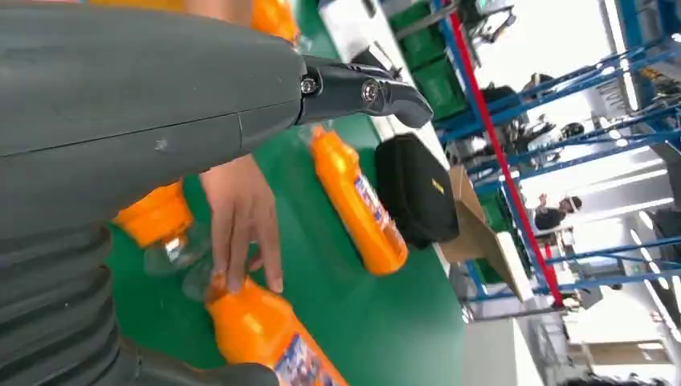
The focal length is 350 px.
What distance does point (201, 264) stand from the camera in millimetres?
337

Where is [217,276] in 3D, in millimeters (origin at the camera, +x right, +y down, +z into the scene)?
(-122, 77, 325)

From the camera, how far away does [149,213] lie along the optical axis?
290 millimetres

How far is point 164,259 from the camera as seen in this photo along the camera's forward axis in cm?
31.0

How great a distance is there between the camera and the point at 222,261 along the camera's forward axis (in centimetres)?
32.4

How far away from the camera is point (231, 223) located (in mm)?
328

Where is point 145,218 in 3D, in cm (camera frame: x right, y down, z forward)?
(-16.9, 2.0, 28.9)

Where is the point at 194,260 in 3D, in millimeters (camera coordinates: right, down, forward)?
(-147, 64, 334)

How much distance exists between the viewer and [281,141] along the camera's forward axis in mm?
546

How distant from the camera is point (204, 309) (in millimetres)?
347

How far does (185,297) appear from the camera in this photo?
1.096ft
